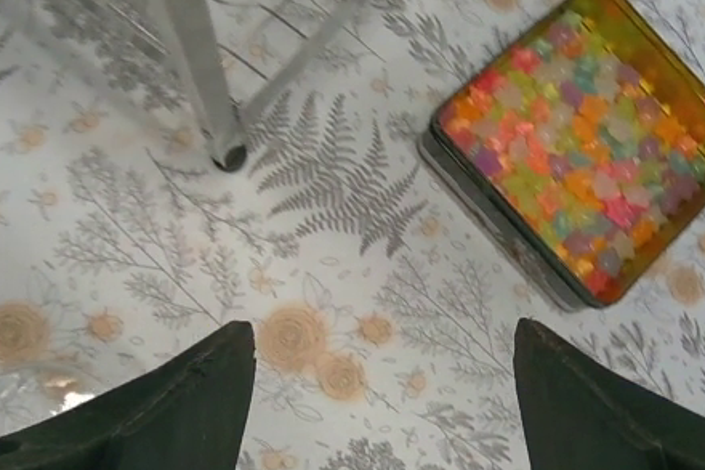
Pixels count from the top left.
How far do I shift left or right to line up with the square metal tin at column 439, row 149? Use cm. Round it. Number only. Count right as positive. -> +3
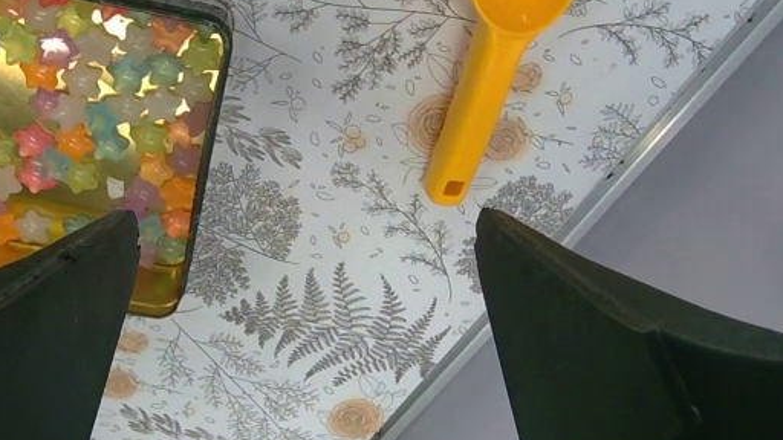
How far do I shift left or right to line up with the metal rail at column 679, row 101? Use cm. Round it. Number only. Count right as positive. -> +23
